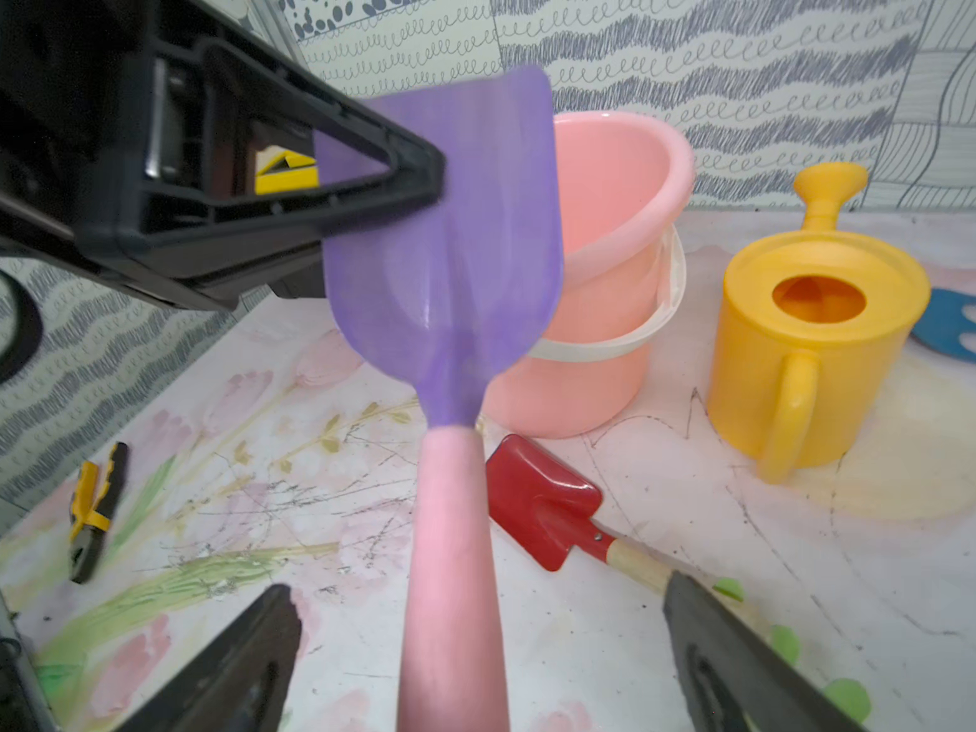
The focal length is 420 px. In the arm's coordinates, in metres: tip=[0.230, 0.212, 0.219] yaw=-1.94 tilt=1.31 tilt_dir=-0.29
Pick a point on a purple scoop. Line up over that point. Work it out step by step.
Purple scoop: at (454, 245)
Where the gripper would land: (478, 604)
Gap right in the picture ≈ 0.003 m
Gap up in the picture ≈ 0.083 m
Picture right, in the arm's axes = (cos(yaw), sin(yaw)) = (cos(-1.94), sin(-1.94)) = (-0.361, -0.933)
Picture up, in the arm's axes = (-sin(yaw), cos(yaw)) = (0.933, -0.361)
Move = gap right × picture right + gap up × picture up = 0.003 × (-0.361, -0.933) + 0.083 × (0.933, -0.361) = (0.076, -0.033) m
New position = tip + move = (0.230, 0.212) + (0.076, -0.033) = (0.306, 0.179) m
Distance to move = √(0.076² + (-0.033)²) = 0.083 m
Lined up before moving (within 0.02 m)? 0.083 ≥ 0.02, so no
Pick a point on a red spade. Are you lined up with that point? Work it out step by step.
Red spade: at (544, 502)
Where the gripper would land: (478, 604)
Gap right in the picture ≈ -0.002 m
Gap up in the picture ≈ 0.139 m
Picture right, in the arm's axes = (cos(yaw), sin(yaw)) = (cos(-1.94), sin(-1.94)) = (-0.361, -0.933)
Picture up, in the arm's axes = (-sin(yaw), cos(yaw)) = (0.933, -0.361)
Move = gap right × picture right + gap up × picture up = -0.002 × (-0.361, -0.933) + 0.139 × (0.933, -0.361) = (0.130, -0.048) m
New position = tip + move = (0.230, 0.212) + (0.130, -0.048) = (0.360, 0.164) m
Distance to move = √(0.130² + (-0.048)²) = 0.139 m
Lined up (within 0.02 m)? 0.139 ≥ 0.02, so no
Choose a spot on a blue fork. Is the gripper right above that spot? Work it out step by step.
Blue fork: at (947, 337)
Where the gripper would land: (478, 604)
Gap right in the picture ≈ 0.315 m
Gap up in the picture ≈ 0.216 m
Picture right, in the arm's axes = (cos(yaw), sin(yaw)) = (cos(-1.94), sin(-1.94)) = (-0.361, -0.933)
Picture up, in the arm's axes = (-sin(yaw), cos(yaw)) = (0.933, -0.361)
Move = gap right × picture right + gap up × picture up = 0.315 × (-0.361, -0.933) + 0.216 × (0.933, -0.361) = (0.088, -0.372) m
New position = tip + move = (0.230, 0.212) + (0.088, -0.372) = (0.318, -0.160) m
Distance to move = √(0.088² + (-0.372)²) = 0.382 m
Lined up (within 0.02 m)? 0.382 ≥ 0.02, so no
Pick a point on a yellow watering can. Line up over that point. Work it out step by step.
Yellow watering can: at (816, 388)
Where the gripper would land: (478, 604)
Gap right in the picture ≈ 0.154 m
Gap up in the picture ≈ 0.120 m
Picture right, in the arm's axes = (cos(yaw), sin(yaw)) = (cos(-1.94), sin(-1.94)) = (-0.361, -0.933)
Picture up, in the arm's axes = (-sin(yaw), cos(yaw)) = (0.933, -0.361)
Move = gap right × picture right + gap up × picture up = 0.154 × (-0.361, -0.933) + 0.120 × (0.933, -0.361) = (0.056, -0.187) m
New position = tip + move = (0.230, 0.212) + (0.056, -0.187) = (0.286, 0.025) m
Distance to move = √(0.056² + (-0.187)²) = 0.195 m
Lined up before moving (within 0.02 m)? 0.195 ≥ 0.02, so no
